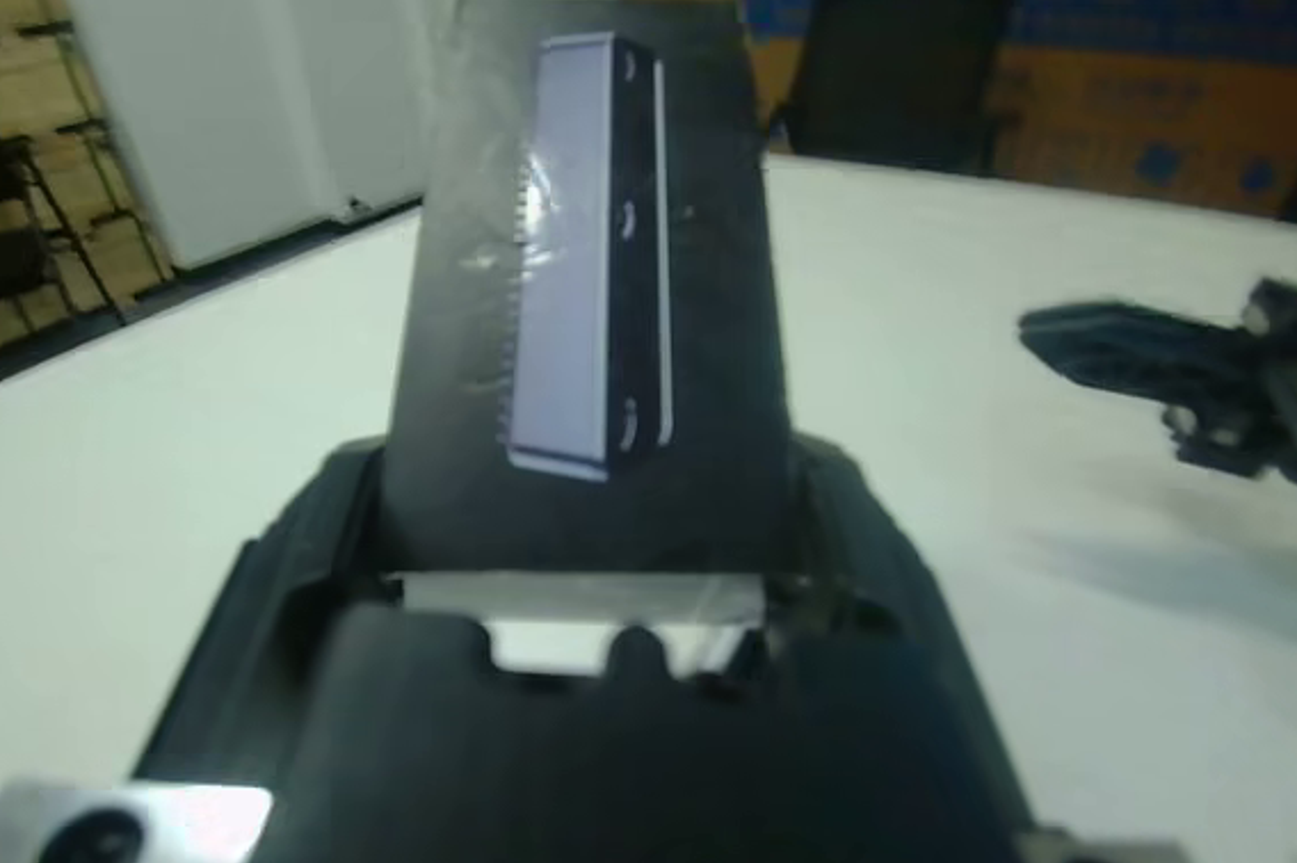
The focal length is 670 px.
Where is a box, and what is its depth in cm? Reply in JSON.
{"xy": [590, 418], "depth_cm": 9.6}
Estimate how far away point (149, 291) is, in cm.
252.1
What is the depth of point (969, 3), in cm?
135.0
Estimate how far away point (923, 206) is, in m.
0.673
